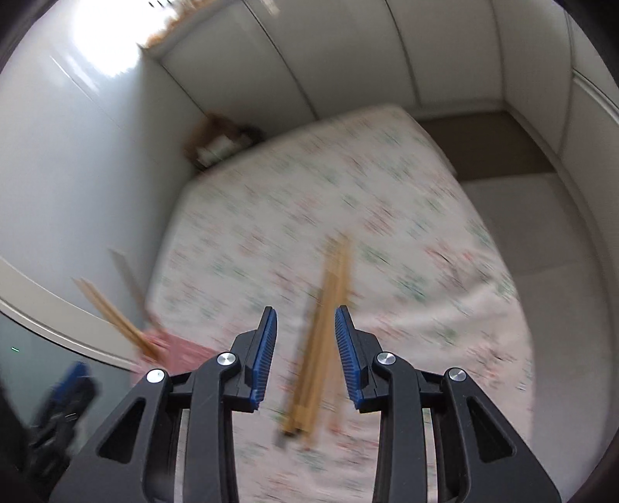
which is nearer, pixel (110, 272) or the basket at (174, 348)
the basket at (174, 348)
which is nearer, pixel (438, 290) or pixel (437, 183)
pixel (438, 290)
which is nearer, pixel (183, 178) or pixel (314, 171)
pixel (314, 171)
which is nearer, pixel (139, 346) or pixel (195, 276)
pixel (139, 346)
